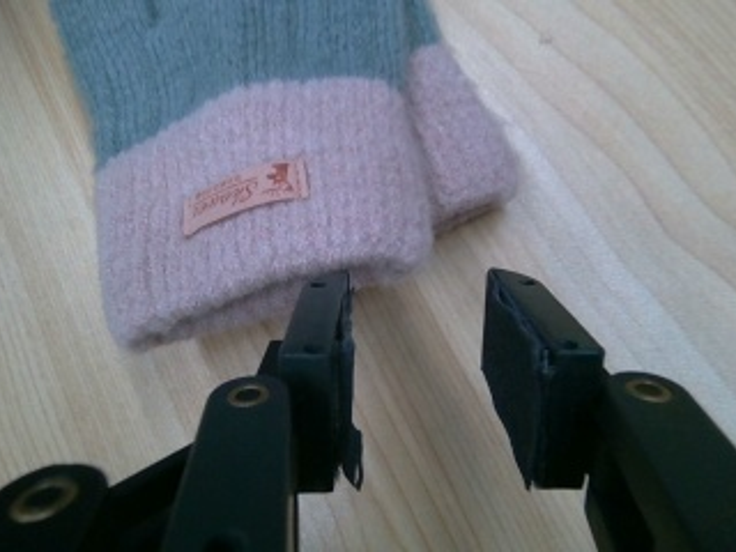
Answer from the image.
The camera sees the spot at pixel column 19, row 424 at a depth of 5.6 in.
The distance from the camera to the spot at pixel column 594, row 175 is 5.7 in.
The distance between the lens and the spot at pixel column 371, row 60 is 5.6 in.
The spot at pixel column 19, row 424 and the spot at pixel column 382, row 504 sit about 4.2 in from each other.
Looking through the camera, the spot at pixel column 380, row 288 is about 5.6 in away.
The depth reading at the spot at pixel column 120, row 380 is 5.6 in.
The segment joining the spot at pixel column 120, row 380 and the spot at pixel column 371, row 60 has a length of 4.6 in.
